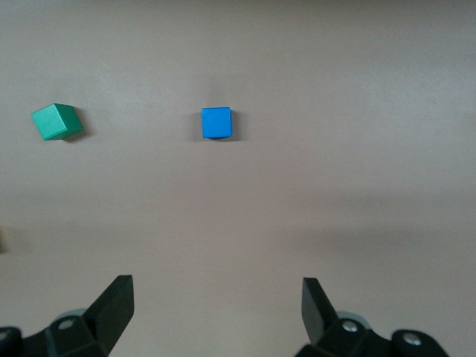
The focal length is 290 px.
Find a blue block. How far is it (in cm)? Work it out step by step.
Location: (216, 118)
Edges: (202, 122), (231, 122)
Apparent size = 231 − 202 = 29 px
Physical size ≈ 4.8 cm
Depth = focal length × physical size ÷ apparent size = 290 × 4.8 ÷ 29 = 48.0 cm
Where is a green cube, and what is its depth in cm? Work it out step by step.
Location: (56, 122)
Edges: (49, 106), (64, 137)
Apparent size = √((64 − 49)² + (137 − 106)²) = 34 px
Physical size ≈ 5.7 cm
Depth = focal length × physical size ÷ apparent size = 290 × 5.7 ÷ 34 = 48.6 cm
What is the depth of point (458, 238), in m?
0.557
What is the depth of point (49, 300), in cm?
60.4
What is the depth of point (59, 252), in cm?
58.5
